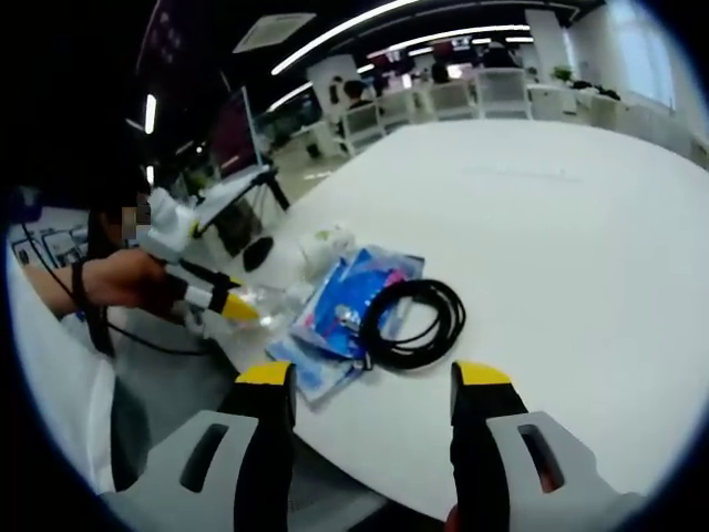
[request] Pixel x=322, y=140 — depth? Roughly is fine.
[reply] 380 cm.
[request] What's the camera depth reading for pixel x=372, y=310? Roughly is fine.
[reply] 26 cm.
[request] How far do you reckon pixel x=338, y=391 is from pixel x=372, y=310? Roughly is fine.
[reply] 10 cm.
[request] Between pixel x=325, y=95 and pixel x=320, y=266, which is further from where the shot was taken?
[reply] Pixel x=325, y=95.
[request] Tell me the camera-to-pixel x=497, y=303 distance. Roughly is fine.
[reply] 23 cm.
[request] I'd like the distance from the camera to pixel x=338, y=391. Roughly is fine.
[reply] 22 cm.
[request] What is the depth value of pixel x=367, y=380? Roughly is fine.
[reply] 22 cm.
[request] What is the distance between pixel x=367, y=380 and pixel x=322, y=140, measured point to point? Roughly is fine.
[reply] 432 cm.
